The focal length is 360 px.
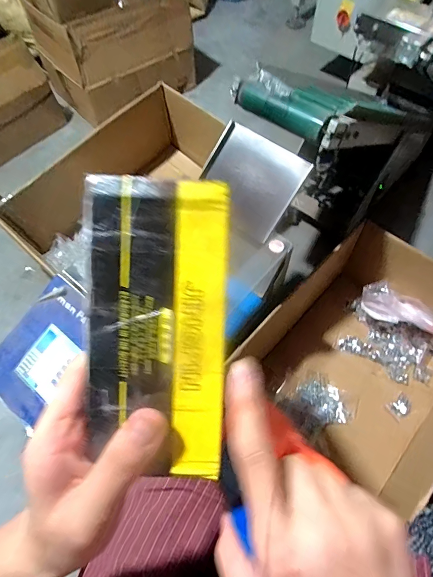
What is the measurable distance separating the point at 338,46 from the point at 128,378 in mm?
1451

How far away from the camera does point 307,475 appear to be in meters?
0.207

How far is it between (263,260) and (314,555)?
442 mm

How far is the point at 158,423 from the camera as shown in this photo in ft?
0.624

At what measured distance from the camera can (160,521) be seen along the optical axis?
1.354 feet

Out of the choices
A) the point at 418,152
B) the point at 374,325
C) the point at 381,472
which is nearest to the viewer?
the point at 381,472

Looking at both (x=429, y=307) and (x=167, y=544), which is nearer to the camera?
(x=167, y=544)

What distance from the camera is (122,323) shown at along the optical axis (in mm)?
195

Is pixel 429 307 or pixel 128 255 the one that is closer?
pixel 128 255

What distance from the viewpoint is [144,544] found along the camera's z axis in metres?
0.404

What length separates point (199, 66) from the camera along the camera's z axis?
137.1cm

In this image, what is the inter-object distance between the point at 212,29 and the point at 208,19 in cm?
8.4

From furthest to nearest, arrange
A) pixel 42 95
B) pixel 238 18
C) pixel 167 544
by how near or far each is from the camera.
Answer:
1. pixel 238 18
2. pixel 42 95
3. pixel 167 544

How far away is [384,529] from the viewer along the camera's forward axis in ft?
0.579

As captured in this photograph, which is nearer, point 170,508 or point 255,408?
point 255,408

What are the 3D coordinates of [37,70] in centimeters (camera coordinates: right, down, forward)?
(-57.4, -70.1, 118.3)

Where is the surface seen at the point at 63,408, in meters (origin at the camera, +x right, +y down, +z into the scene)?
(-0.081, 0.064, 0.193)

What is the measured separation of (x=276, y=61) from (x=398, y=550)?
1803mm

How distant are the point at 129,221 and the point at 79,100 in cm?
142.1

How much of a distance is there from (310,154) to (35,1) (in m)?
0.912

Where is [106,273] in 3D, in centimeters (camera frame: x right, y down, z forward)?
(-5.8, -0.8, 19.3)

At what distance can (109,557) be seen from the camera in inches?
16.24

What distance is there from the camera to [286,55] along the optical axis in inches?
62.18
